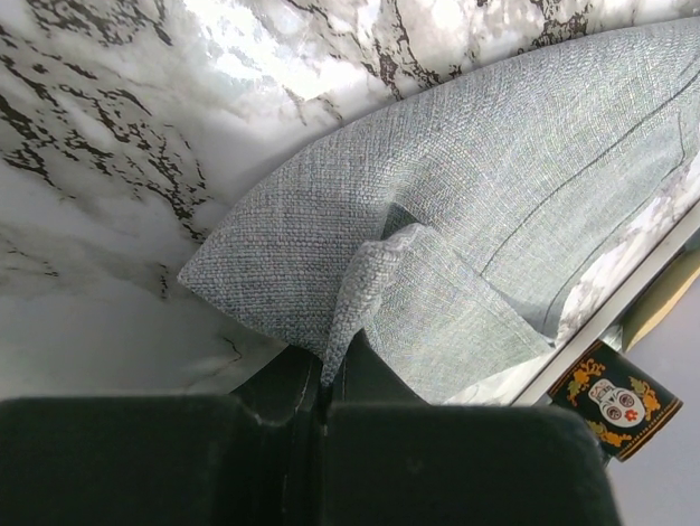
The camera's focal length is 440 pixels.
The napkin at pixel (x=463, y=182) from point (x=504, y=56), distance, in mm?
approx. 40 mm
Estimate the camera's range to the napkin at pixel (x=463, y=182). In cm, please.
approx. 14.6 cm
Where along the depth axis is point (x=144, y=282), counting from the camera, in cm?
approx. 10.5 cm
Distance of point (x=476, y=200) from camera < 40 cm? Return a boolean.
true
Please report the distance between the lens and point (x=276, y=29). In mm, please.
approx. 88 mm
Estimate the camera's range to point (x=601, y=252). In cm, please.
approx. 28.2 cm
